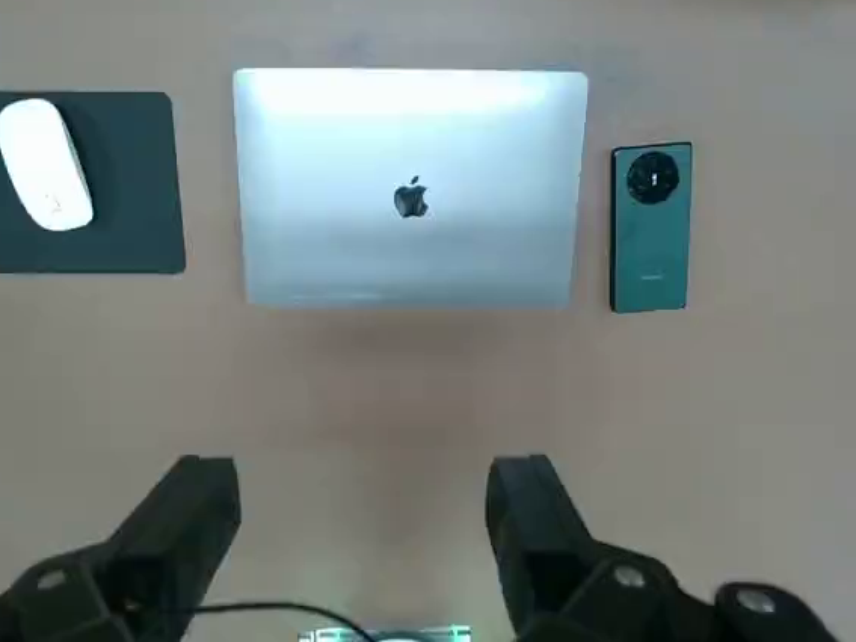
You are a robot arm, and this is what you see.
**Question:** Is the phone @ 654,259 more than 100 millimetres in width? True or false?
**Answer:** False.

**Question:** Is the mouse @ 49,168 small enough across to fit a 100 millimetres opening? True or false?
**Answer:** True.

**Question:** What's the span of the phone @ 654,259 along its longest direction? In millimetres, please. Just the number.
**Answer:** 156

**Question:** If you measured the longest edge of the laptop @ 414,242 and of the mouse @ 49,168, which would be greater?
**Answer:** laptop

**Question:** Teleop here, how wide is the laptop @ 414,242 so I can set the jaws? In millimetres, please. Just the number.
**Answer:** 214

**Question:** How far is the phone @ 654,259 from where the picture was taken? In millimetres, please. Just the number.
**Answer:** 551

